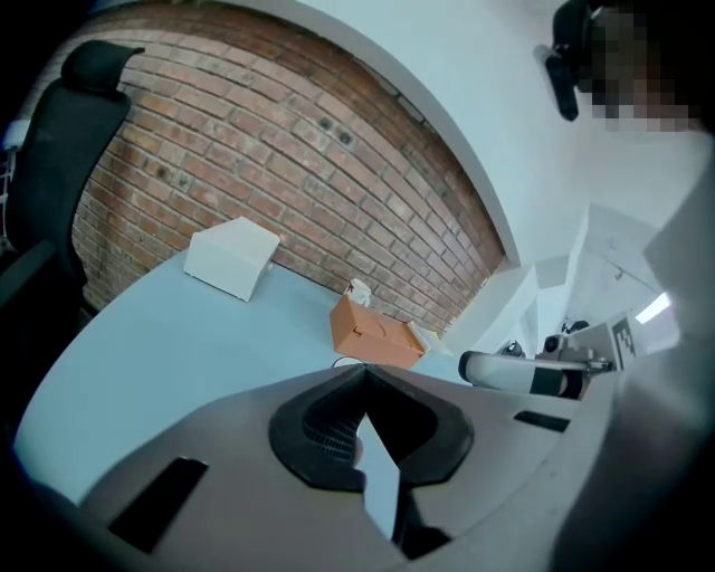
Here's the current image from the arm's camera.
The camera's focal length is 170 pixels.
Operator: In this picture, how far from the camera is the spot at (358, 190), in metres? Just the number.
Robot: 0.490
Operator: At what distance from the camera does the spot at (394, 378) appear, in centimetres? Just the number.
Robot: 9.1
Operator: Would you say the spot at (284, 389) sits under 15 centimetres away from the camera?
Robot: Yes
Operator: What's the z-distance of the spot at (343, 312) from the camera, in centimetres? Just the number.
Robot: 39.8
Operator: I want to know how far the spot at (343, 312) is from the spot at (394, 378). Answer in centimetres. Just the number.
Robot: 31.3
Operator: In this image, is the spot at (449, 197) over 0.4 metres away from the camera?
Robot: Yes
